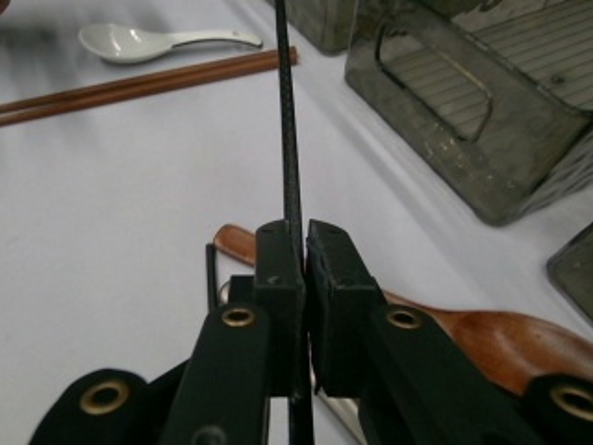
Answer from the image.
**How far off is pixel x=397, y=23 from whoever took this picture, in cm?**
21.9 cm

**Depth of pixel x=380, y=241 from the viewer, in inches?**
8.4 in

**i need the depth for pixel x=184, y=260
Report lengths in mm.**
201 mm

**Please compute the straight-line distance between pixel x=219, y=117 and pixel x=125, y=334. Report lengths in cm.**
15.2 cm

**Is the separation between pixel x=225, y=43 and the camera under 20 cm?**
No

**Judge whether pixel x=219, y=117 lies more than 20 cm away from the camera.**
Yes

